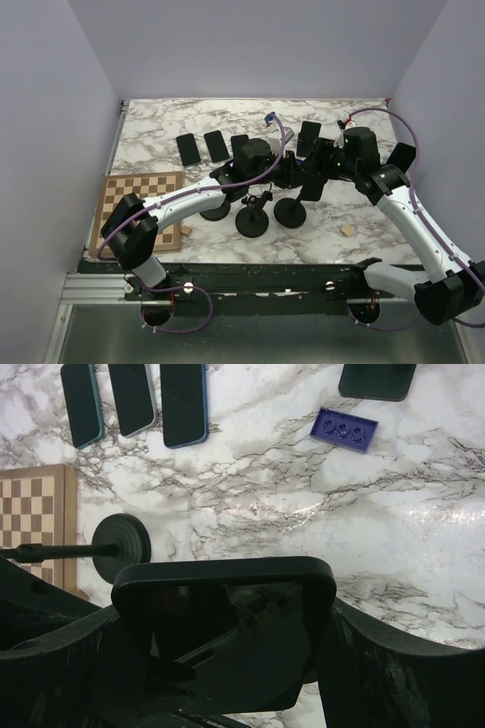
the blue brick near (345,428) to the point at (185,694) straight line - 29.9cm
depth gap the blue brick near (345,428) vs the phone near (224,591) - 22.6cm
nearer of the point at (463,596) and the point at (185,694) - the point at (185,694)
